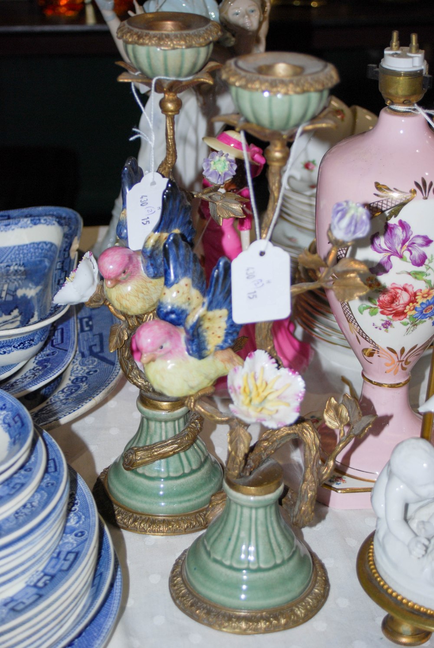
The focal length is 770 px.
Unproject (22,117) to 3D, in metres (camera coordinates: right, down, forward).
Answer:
(-0.56, -0.60, 2.23)

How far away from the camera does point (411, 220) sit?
72 centimetres

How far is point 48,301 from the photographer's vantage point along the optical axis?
3.42 feet

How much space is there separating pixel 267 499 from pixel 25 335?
352 mm

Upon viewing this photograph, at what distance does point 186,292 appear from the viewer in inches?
25.1

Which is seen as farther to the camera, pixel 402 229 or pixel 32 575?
pixel 402 229

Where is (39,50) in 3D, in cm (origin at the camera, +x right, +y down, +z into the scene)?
(-47, -73, 206)

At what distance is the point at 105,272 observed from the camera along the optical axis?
70cm

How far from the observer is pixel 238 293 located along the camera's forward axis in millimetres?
583

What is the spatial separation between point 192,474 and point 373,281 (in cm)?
27

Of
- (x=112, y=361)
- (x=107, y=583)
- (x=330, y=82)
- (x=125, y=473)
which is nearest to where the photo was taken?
(x=330, y=82)

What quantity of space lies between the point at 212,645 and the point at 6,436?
9.8 inches

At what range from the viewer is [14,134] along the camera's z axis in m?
2.25

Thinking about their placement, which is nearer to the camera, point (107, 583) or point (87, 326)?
point (107, 583)

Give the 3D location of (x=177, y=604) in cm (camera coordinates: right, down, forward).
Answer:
(-4, 25, 69)

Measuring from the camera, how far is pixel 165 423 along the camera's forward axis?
79cm

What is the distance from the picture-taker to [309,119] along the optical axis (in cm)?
54

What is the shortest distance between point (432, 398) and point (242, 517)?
0.19 meters

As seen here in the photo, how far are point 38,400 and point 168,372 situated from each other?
0.33 m

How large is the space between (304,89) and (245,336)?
0.30 metres

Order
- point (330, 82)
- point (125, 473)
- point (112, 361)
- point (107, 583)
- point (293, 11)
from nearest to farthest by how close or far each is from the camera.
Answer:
point (330, 82)
point (107, 583)
point (125, 473)
point (112, 361)
point (293, 11)

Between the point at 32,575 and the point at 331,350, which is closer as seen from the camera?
the point at 32,575

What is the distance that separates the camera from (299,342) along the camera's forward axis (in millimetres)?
1072
